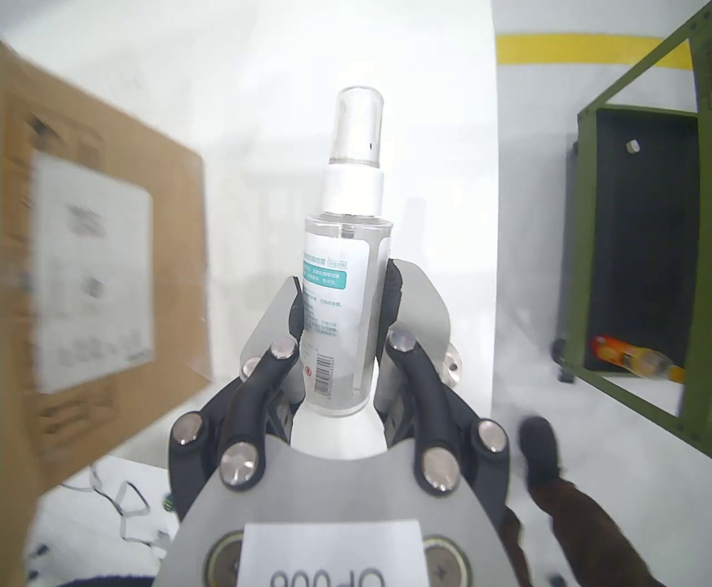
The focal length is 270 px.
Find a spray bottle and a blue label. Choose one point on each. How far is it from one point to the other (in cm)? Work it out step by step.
Spray bottle: pixel (347, 243), depth ≈ 10.0 cm
Blue label: pixel (330, 278), depth ≈ 10.5 cm
Gap in the image plane ≈ 1.4 cm
Depth gap = 10.5 − 10.0 = 0.5 cm
Straight-line distance = √(gap in the image plane² + depth gap²) = √(1.4² + 0.5²) = 1.5 cm
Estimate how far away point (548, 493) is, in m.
0.68
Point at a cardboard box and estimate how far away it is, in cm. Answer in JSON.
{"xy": [134, 231], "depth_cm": 18.2}
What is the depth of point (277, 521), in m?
0.05
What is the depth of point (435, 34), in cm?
21.4
